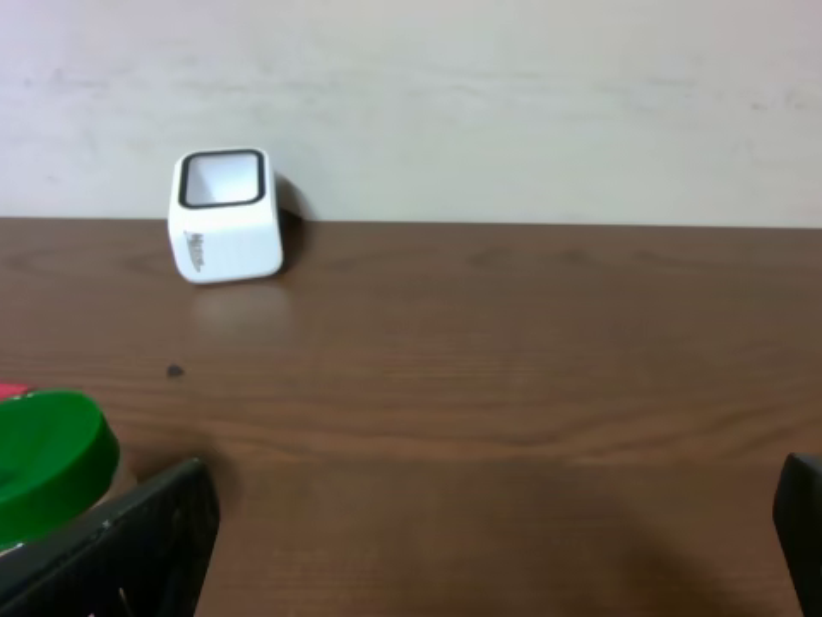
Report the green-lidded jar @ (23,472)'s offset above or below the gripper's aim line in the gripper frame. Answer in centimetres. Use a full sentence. For the arm to point straight at the green-lidded jar @ (23,472), its up/down shift in gripper coordinates is 6.7 centimetres down.
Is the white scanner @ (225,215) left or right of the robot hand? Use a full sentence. From the hand's current position, the white scanner @ (225,215) is to the left.
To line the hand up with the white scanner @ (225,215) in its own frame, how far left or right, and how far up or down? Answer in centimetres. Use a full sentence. In the gripper's own frame, pointing the fingers straight at the white scanner @ (225,215) calls for a shift of 22.5 centimetres left and 5.3 centimetres down.
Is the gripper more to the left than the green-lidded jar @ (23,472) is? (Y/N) N
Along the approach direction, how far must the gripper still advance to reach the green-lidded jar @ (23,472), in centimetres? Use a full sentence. The forward distance from the fingertips along the tool axis to the green-lidded jar @ (23,472) is 8.4 centimetres.
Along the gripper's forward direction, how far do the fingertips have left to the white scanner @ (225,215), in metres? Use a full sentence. In the gripper's forward direction, the gap from the tips to the white scanner @ (225,215) measures 0.383 metres.
